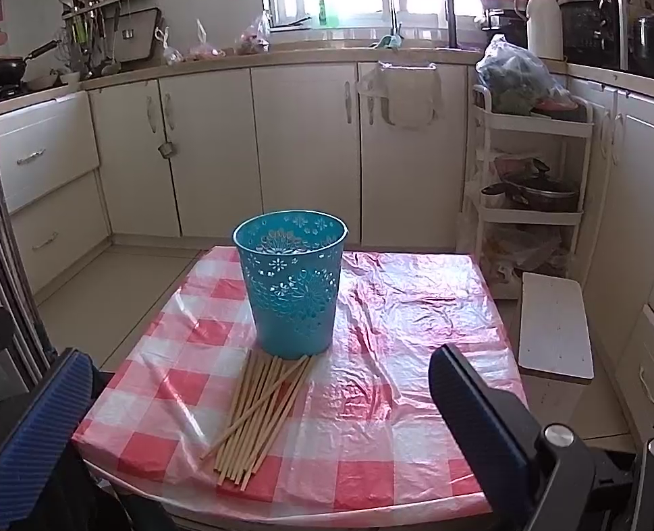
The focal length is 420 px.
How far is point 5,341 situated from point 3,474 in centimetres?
10.7

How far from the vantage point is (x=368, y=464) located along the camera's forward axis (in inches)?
14.75

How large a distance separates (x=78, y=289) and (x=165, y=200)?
20.23 inches

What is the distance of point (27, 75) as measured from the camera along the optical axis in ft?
5.020

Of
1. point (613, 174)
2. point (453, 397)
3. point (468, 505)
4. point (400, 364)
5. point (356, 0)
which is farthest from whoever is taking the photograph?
point (356, 0)

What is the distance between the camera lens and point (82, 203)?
4.873ft

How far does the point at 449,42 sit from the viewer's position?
1.529 metres

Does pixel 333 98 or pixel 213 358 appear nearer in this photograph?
pixel 213 358

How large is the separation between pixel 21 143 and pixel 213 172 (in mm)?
727

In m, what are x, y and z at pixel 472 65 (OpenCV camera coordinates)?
(0.500, -0.635, 1.190)

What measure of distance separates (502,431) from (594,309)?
1.264 meters

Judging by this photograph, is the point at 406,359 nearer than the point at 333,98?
Yes

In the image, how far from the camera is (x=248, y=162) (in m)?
1.466

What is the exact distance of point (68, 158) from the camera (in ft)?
4.364

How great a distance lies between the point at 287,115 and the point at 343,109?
197mm

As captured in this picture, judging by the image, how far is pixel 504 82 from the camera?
1.001m

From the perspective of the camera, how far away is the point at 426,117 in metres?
1.195

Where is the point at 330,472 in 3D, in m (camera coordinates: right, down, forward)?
(0.009, 0.200, 0.368)

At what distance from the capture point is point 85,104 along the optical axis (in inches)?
53.92

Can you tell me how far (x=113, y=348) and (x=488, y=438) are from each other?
1.286 m

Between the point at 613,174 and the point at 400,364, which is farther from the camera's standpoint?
the point at 613,174

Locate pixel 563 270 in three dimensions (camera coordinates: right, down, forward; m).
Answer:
(0.803, 0.031, 1.237)

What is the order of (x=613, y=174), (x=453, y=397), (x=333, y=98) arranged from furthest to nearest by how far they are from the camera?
(x=333, y=98) → (x=613, y=174) → (x=453, y=397)
